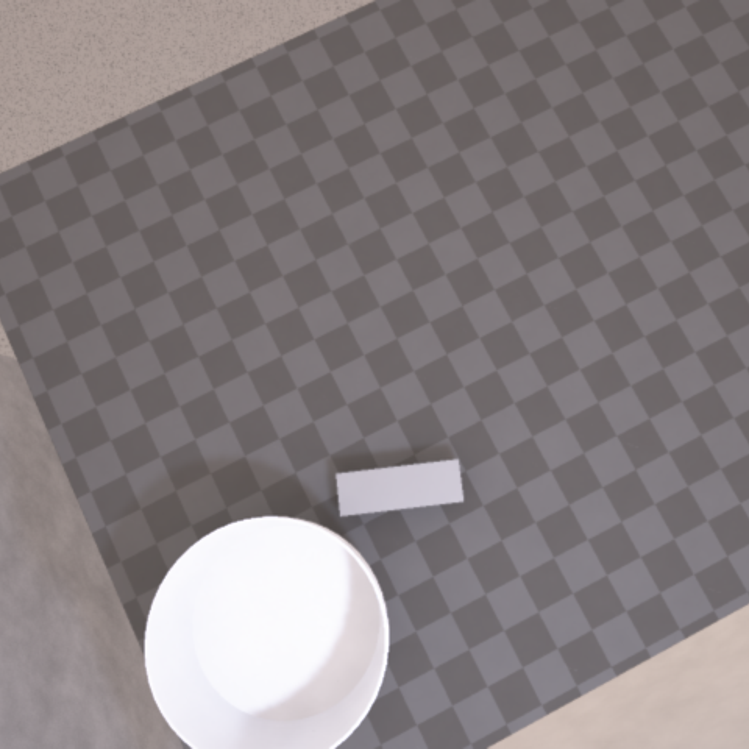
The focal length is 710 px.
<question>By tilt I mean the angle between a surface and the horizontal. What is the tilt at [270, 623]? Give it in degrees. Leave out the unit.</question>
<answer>0</answer>
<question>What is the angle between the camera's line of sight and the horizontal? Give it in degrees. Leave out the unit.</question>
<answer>80</answer>
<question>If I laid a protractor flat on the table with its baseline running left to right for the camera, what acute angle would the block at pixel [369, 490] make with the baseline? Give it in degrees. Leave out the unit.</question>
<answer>6</answer>
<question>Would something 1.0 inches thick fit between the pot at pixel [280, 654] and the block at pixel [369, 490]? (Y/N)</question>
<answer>N</answer>
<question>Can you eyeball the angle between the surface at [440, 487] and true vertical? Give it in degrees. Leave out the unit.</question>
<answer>90</answer>
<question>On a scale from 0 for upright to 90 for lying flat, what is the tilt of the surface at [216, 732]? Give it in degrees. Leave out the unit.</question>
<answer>5</answer>
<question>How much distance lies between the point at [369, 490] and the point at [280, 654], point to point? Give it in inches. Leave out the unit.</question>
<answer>7.1</answer>
